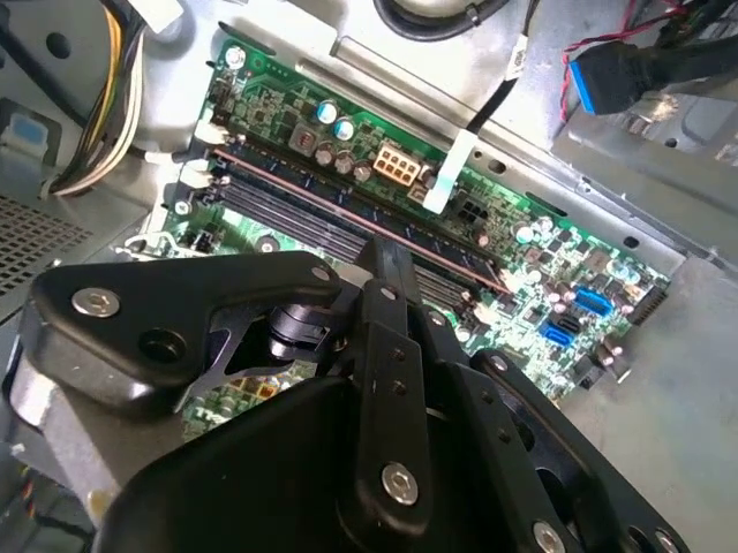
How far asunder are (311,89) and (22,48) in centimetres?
12.6

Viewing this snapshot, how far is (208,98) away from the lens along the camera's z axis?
190 mm

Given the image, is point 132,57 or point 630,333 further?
point 630,333

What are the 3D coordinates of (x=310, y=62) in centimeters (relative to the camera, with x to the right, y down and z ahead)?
(-2.5, -9.2, 19.6)

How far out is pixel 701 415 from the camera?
0.198 metres

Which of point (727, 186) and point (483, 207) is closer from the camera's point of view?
point (727, 186)

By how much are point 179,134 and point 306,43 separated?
0.072 metres

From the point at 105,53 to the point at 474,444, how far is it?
215 mm

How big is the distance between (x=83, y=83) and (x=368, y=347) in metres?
0.194

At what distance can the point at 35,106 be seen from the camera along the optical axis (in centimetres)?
20.5

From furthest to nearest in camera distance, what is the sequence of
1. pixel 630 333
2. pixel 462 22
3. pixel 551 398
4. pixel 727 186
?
pixel 551 398 > pixel 630 333 > pixel 462 22 > pixel 727 186

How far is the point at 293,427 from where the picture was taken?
73mm

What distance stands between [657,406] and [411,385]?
7.56 inches

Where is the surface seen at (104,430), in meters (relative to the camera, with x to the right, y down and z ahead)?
(-0.037, 0.022, 0.063)

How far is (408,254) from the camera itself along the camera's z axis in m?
0.160

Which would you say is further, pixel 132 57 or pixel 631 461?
pixel 631 461

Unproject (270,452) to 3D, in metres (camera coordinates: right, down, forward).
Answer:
(-0.014, 0.026, 0.067)

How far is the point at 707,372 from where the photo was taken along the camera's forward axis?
0.203 metres

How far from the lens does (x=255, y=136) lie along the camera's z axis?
0.659 ft

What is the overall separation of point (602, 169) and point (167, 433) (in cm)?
17.0

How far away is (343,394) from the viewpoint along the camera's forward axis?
0.085 metres

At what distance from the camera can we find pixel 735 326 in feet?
0.656

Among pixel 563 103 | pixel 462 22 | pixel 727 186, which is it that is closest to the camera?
pixel 727 186
